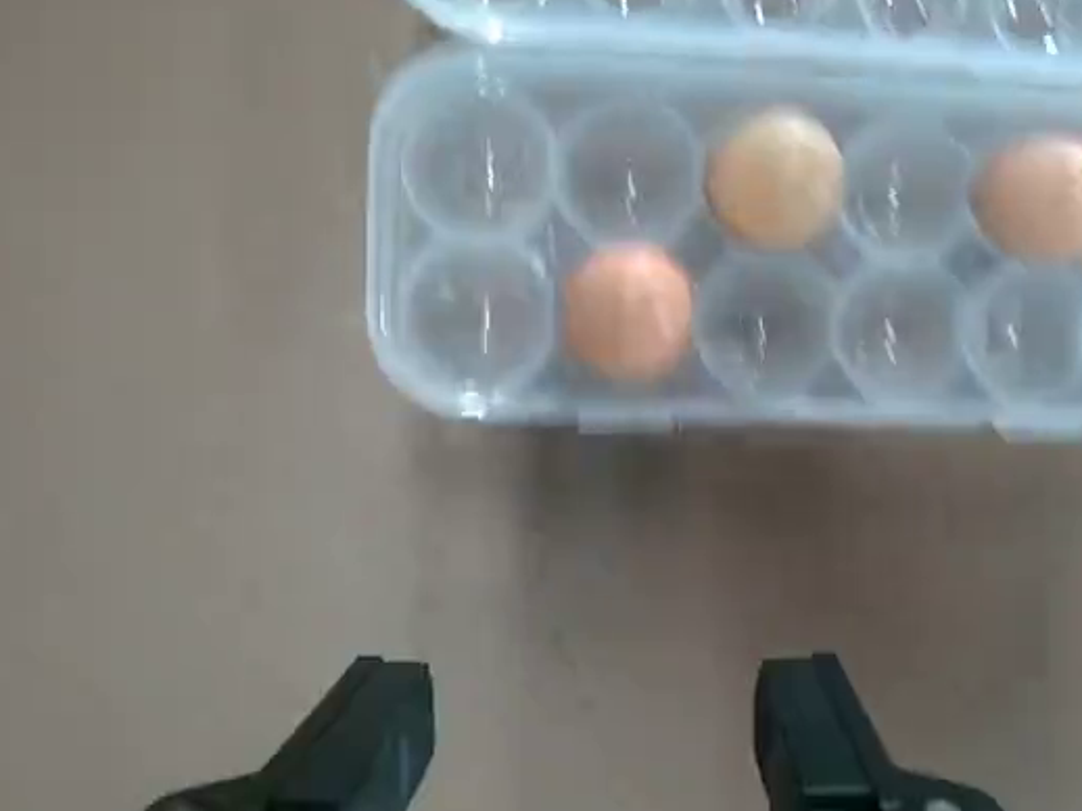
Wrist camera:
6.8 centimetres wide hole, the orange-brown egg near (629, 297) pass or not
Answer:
Yes
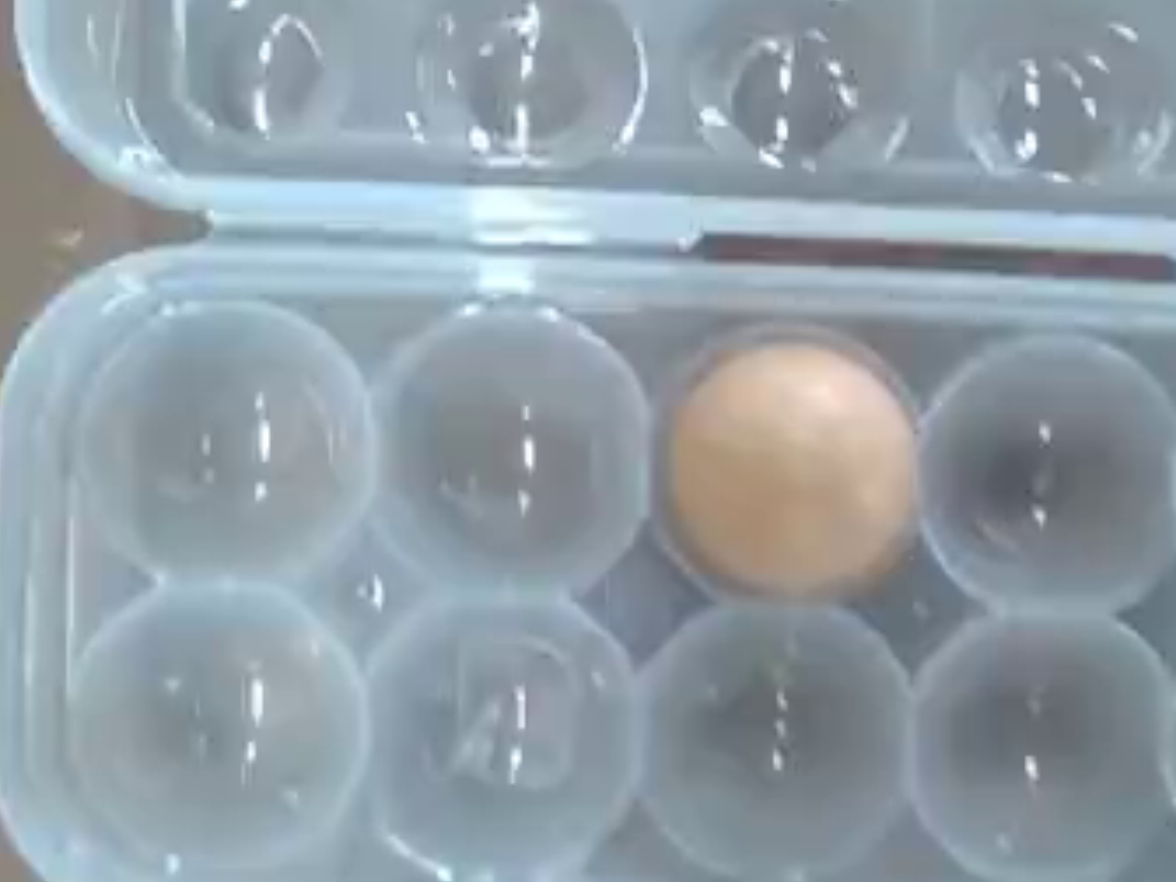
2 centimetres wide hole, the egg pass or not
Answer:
No
